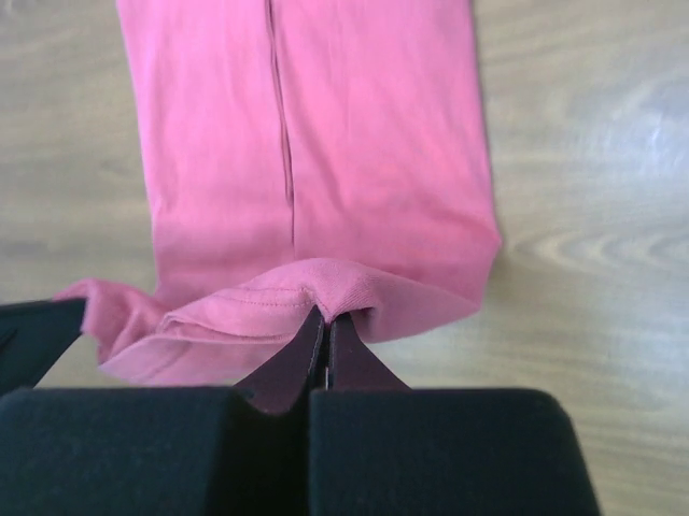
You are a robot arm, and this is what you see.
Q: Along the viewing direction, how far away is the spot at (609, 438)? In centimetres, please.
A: ~21.6 centimetres
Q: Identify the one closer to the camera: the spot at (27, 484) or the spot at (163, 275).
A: the spot at (27, 484)
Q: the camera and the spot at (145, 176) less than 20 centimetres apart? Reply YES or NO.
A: NO
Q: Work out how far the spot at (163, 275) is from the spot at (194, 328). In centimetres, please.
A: ~17.2 centimetres
